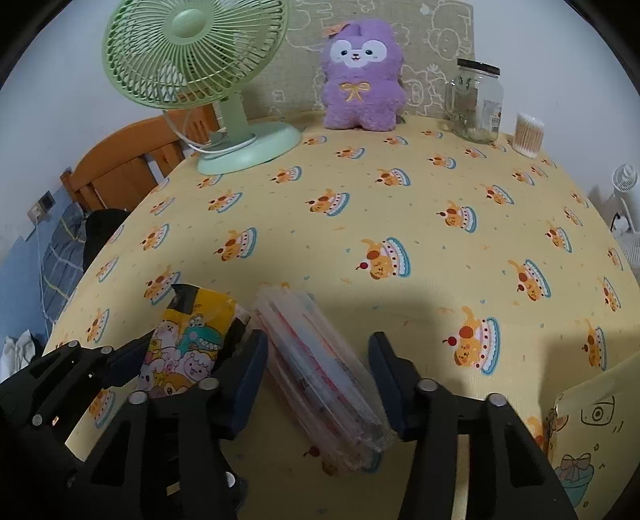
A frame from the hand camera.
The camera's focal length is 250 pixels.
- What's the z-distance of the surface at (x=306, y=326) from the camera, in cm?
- about 13.4 centimetres
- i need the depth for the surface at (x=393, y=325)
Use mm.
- about 132 millimetres
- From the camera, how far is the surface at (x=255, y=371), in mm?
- about 93 millimetres
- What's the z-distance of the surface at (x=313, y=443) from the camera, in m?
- about 0.097 metres
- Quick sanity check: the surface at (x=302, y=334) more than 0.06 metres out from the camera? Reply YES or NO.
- YES
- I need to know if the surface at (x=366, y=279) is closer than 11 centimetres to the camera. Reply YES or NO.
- NO
